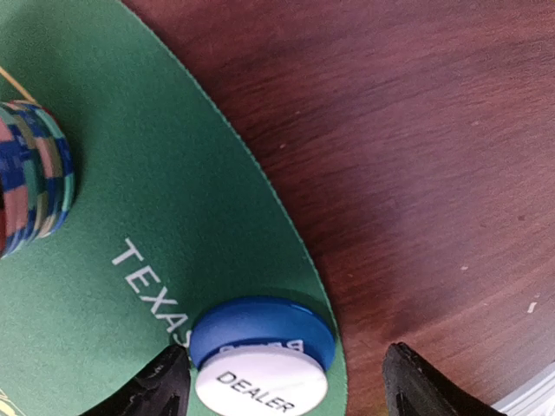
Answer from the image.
TCP line-up move for the white DEALER disc located at column 261, row 380 ... left by 0.8 cm / down by 0.1 cm
depth of the white DEALER disc located at column 261, row 380 ... 8.6 cm
